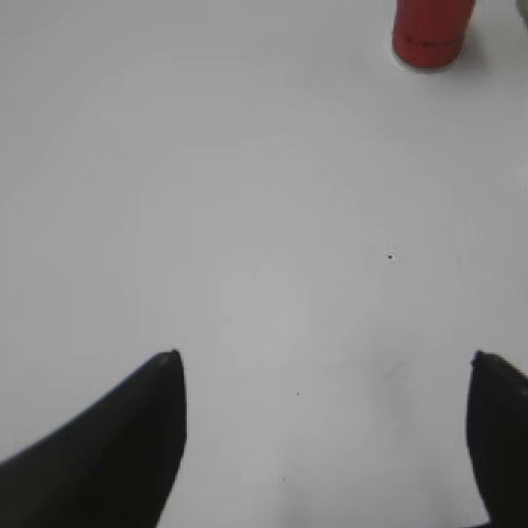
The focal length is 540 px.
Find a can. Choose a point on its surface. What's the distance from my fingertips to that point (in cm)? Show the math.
Where the fingertips would meet: pixel (322, 388), depth ≈ 12.0 cm
Can: pixel (432, 31), depth ≈ 40.1 cm
Ahead = object depth - fingertip depth = 40.1 - 12.0 = 28.1 cm
Right of the fingertips ≈ 8.6 cm
Down from the fingertips ≈ -19.0 cm
Total distance = √(ahead² + right² + down²) = √(28.1² + 8.6² + (-19.0)²) = 35.0 cm
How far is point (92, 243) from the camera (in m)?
0.360
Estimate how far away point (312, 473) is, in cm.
29.7
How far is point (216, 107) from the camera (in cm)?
41.1
